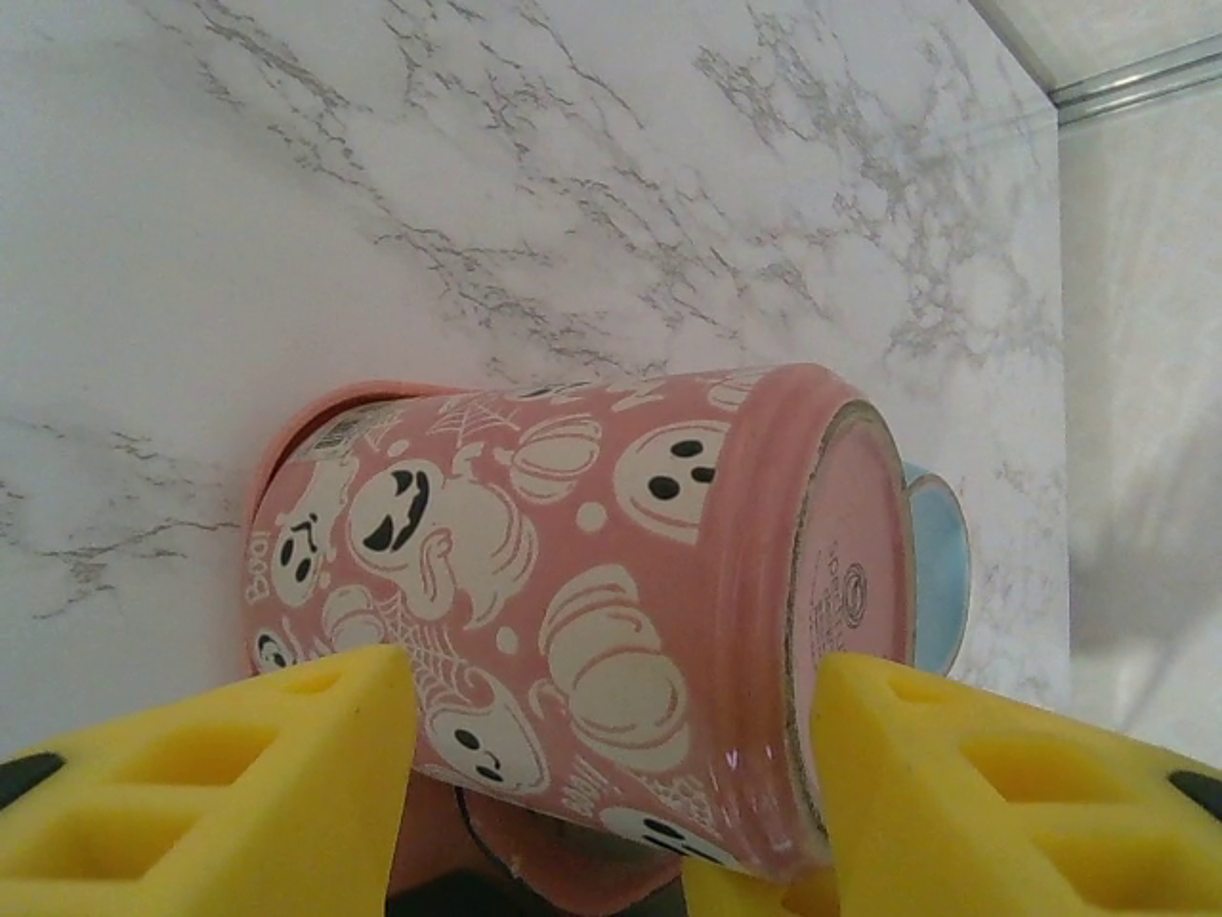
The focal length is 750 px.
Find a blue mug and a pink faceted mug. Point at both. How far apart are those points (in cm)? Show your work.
Blue mug: at (940, 530), depth ≈ 19.4 cm
Pink faceted mug: at (617, 572), depth ≈ 10.6 cm
Difference across the image ≈ 8.5 cm
Depth difference = 19.4 − 10.6 = 8.8 cm
Total distance = √(difference across the image² + depth difference²) = √(8.5² + 8.8²) = 12.2 cm
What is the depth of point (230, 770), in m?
0.072
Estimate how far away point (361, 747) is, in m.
0.077
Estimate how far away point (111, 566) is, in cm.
15.5
